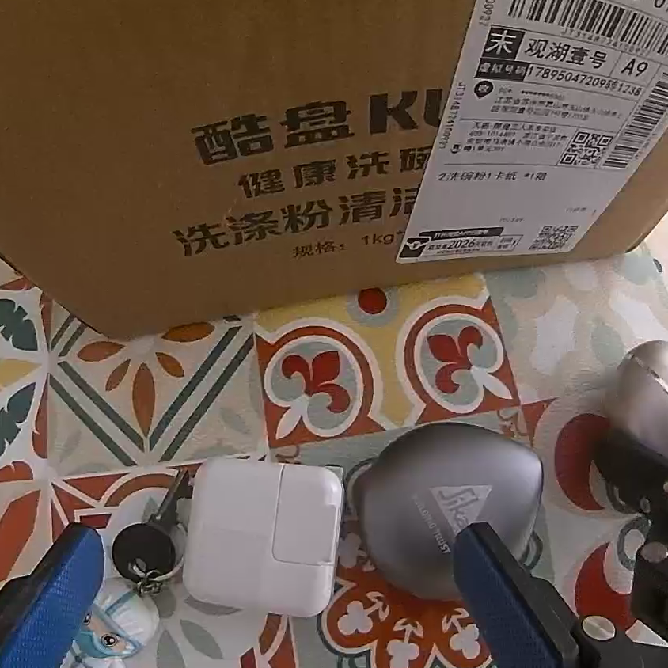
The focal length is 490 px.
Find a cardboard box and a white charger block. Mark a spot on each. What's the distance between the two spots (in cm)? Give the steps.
Cardboard box: at (100, 70), depth ≈ 7.0 cm
White charger block: at (263, 528), depth ≈ 13.2 cm
Offset across the image ≈ 10.1 cm
Depth offset = 13.2 − 7.0 = 6.2 cm
Distance = √(offset across the image² + depth offset²) = √(10.1² + 6.2²) = 11.9 cm
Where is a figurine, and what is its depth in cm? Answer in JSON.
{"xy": [123, 620], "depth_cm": 13.4}
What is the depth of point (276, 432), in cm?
17.0
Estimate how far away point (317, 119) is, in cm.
9.2
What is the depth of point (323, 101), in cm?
8.7
